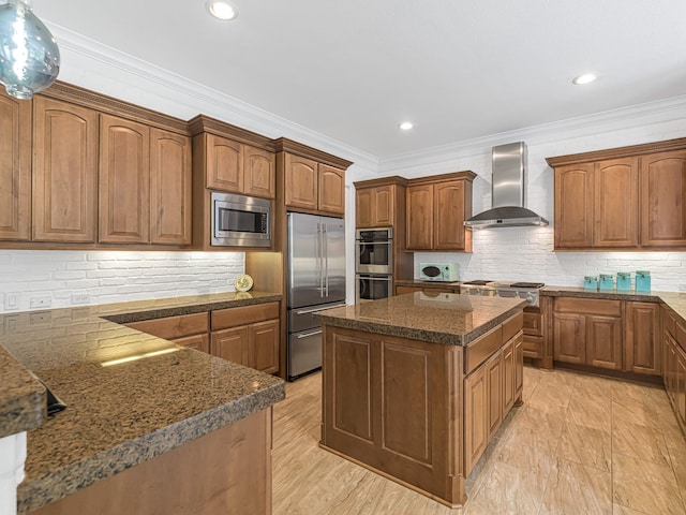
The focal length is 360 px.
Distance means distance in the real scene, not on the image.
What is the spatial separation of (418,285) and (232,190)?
280 cm

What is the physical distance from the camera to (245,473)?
98 centimetres

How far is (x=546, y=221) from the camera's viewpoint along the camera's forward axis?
14.6 feet

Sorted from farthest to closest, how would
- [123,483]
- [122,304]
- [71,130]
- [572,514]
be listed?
[122,304] → [71,130] → [572,514] → [123,483]

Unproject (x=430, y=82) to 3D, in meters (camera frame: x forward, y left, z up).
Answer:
(3.40, -0.83, 1.66)

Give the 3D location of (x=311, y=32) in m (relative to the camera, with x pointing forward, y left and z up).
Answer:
(2.65, 0.23, 1.66)

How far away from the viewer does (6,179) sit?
90.3 inches

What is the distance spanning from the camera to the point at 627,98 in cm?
375

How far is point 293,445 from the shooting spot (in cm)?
249

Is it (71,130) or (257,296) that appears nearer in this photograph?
(71,130)

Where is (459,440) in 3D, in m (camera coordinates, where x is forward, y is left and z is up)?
(1.89, -0.61, -0.96)

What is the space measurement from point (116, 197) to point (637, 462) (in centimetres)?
406

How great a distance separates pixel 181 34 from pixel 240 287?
7.54 feet

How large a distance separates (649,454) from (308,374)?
287cm

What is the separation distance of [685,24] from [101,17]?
410cm

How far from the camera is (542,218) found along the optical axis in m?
4.45

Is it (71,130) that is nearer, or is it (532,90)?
(71,130)

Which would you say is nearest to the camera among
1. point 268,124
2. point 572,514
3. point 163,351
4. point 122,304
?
point 163,351

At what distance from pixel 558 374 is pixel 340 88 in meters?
3.79

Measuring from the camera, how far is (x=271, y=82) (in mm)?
3406

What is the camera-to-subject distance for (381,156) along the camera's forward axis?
5973 mm

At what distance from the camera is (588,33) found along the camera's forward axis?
264 cm

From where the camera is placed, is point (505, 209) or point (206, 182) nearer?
point (206, 182)
